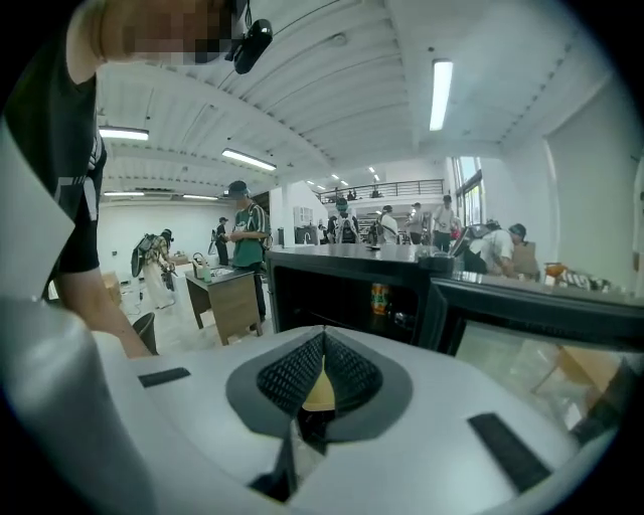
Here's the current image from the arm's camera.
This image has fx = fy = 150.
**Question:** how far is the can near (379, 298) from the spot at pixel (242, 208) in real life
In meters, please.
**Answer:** 1.647 meters

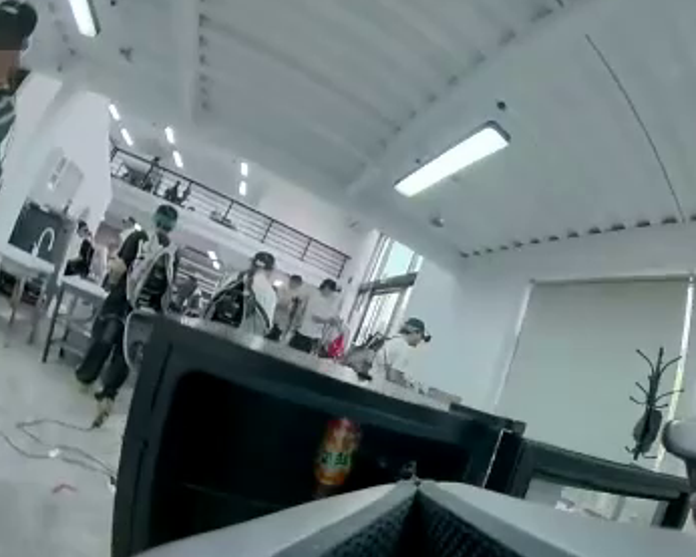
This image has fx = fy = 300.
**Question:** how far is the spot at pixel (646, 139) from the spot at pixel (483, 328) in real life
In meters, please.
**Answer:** 2.456 meters

